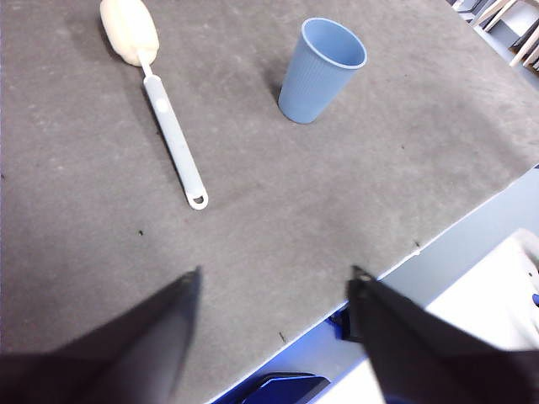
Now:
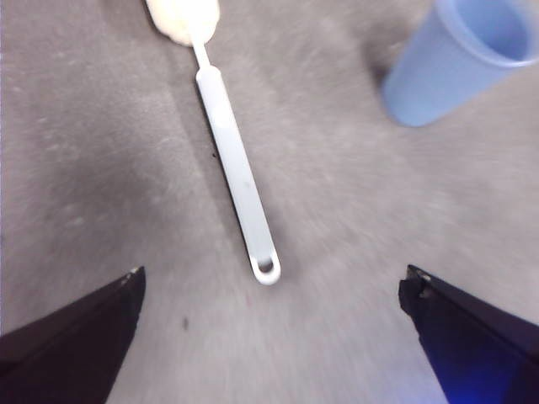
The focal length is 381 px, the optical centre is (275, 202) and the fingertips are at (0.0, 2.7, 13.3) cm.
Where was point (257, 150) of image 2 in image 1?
[189, 131]
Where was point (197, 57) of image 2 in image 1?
[144, 70]
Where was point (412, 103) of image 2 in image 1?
[297, 104]
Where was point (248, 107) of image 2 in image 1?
[182, 105]
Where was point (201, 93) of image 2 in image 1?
[147, 92]
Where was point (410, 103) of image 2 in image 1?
[296, 104]
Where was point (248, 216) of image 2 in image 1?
[184, 168]
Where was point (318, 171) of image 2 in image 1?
[234, 146]
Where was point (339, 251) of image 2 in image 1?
[251, 194]
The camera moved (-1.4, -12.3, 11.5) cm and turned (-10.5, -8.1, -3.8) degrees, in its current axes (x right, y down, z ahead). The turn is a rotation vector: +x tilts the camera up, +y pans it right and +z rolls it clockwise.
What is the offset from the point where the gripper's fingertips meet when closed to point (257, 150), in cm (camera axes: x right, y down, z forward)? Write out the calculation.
In image 1: (189, 131)
Lens distortion: small
Corrected for the turn = (189, 131) rotated by (10.5, 8.1, 3.8) degrees = (249, 54)
Disparity in y = 54 - 150 = -96 px
Pixels from centre = 54 - 202 = -148 px
Depth = (focal length · move down - pixels from centre · move ahead) / disparity = (381 · (-12.3) - (-148) · 11.5) / (-96) = (-4686.3 - (-1702)) / (-96) = -2984.3 / (-96) = 31.1 cm
Right of the camera = (x - centre x) · depth / focal length = (257 - 275) · 31.1 / 381 = -1.5 cm
Down from the camera = (y - centre y) · depth / focal length = (150 - 202) · 31.1 / 381 = -4.2 cm
From the fingertips = (right, down, depth) - fingertips = (-1.5, -4.2, 31.1) - (0.0, 2.7, 13.3) = (-1.5, -6.9, 17.8) cm
Between the fingers? no
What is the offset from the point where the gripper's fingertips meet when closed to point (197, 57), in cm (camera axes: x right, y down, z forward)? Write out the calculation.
In image 1: (144, 70)
Lens distortion: small
Corrected for the turn = (144, 70) rotated by (10.5, 8.1, 3.8) degrees = (205, -15)
Disparity in y = -15 - 57 = -72 px
Pixels from centre = -15 - 202 = -217 px
Depth = (focal length · move down - pixels from centre · move ahead) / disparity = (381 · (-12.3) - (-217) · 11.5) / (-72) = (-4686.3 - (-2495.5)) / (-72) = -2190.8 / (-72) = 30.4 cm
Right of the camera = (x - centre x) · depth / focal length = (197 - 275) · 30.4 / 381 = -6.2 cm
Down from the camera = (y - centre y) · depth / focal length = (57 - 202) · 30.4 / 381 = -11.6 cm
From the fingertips = (right, down, depth) - fingertips = (-6.2, -11.6, 30.4) - (0.0, 2.7, 13.3) = (-6.2, -14.3, 17.1) cm
Between the fingers? no
